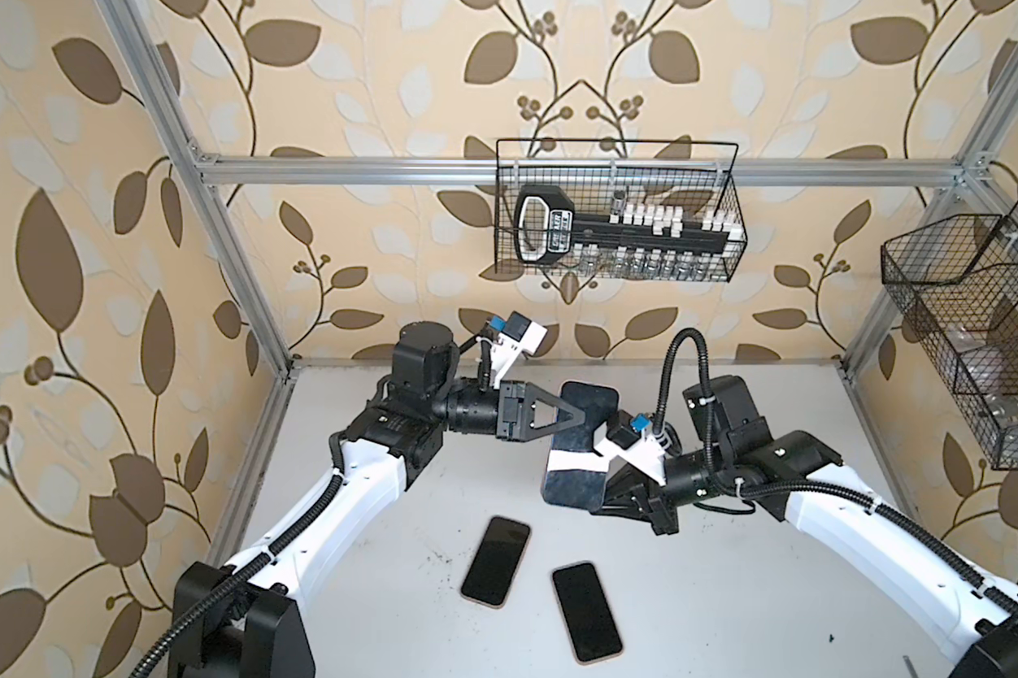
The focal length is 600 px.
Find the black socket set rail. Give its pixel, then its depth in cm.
(549, 228), 85.2 cm
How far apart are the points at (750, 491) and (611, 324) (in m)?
0.661
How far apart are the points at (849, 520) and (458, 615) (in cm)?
58.1
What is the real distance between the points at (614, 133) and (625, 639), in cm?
75.3
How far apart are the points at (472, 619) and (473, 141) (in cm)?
72.4
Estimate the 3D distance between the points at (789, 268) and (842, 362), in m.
0.284
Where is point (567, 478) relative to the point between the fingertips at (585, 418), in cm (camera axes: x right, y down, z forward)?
-1.9, 6.9, 0.3
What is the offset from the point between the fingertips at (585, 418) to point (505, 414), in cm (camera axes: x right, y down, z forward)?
-9.0, -0.4, -4.7
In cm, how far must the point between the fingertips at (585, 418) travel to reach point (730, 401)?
16.0
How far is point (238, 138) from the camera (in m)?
0.916
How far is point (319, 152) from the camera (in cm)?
93.3
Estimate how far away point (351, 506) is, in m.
0.521
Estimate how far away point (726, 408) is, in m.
0.620
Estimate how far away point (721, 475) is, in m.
0.612
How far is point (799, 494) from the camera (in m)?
0.541
